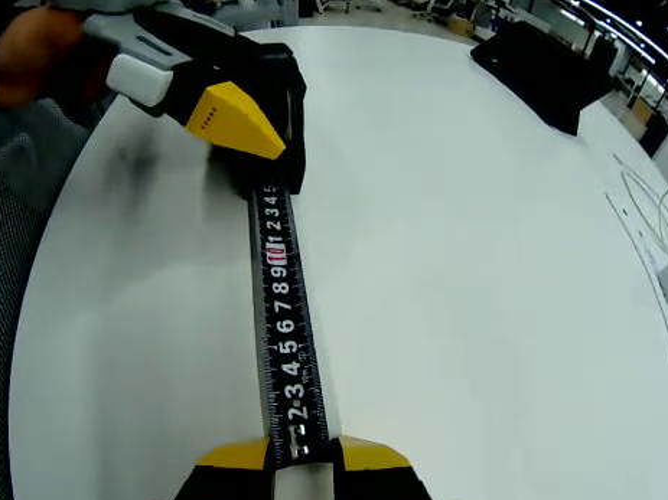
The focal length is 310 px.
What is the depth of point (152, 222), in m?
0.18
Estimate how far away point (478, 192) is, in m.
0.19
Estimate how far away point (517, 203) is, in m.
0.19
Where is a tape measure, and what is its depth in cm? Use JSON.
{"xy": [290, 381], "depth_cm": 12.6}
